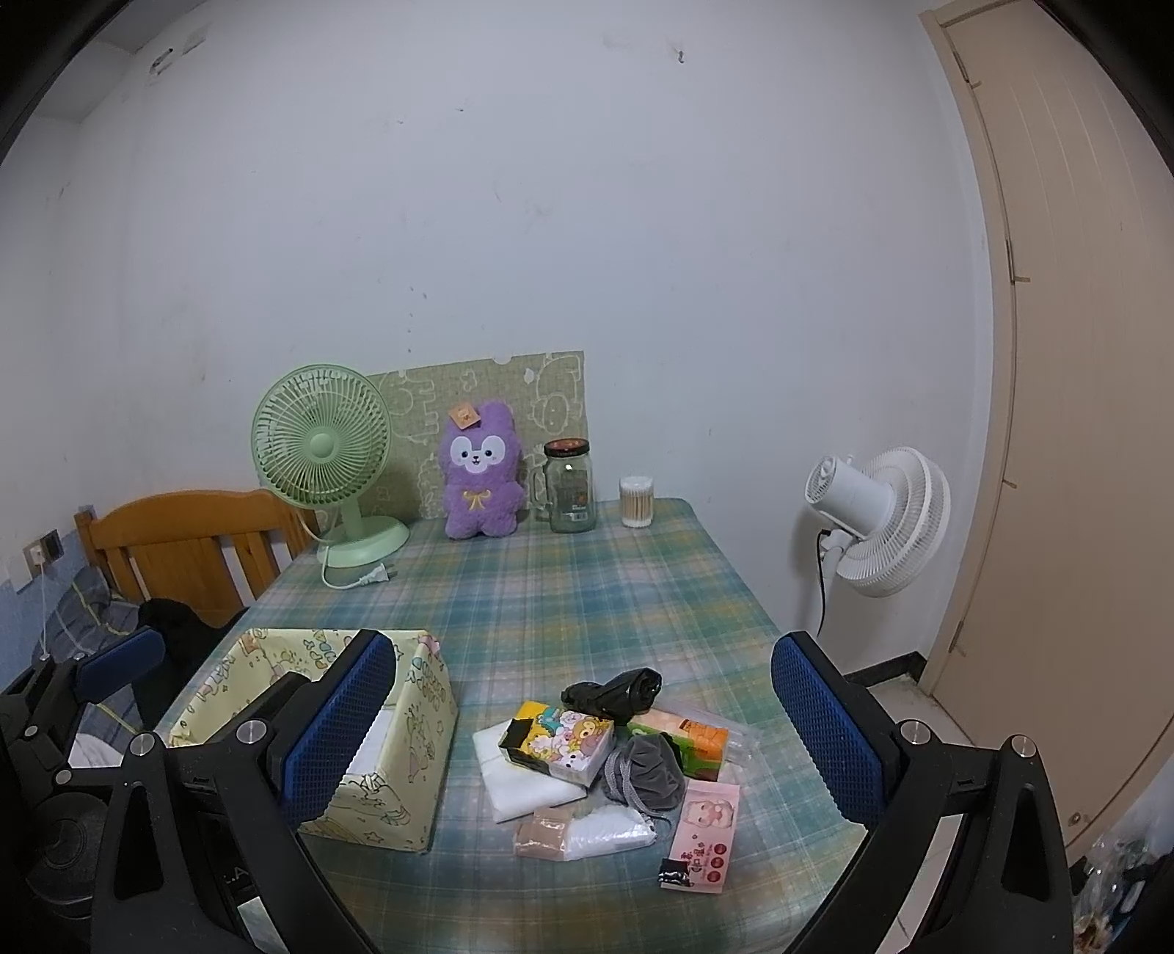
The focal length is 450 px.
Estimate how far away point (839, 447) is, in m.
0.845
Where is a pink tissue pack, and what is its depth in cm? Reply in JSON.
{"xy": [703, 842], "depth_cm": 23.1}
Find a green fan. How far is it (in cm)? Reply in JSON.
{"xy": [320, 425], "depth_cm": 54.7}
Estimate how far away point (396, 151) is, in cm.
57.1
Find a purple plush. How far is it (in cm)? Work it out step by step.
Pixel: (478, 459)
Edge pixels: (476, 424), (488, 535)
Size in the image = √((488 − 476)² + (535 − 424)²) = 112 px
Actual size ≈ 18.5 cm
Depth = focal length × actual size / size in the image = 450 × 18.5 / 112 = 74.3 cm
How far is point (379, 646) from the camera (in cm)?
9.9
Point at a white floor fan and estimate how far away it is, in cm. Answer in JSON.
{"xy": [886, 508], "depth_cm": 67.0}
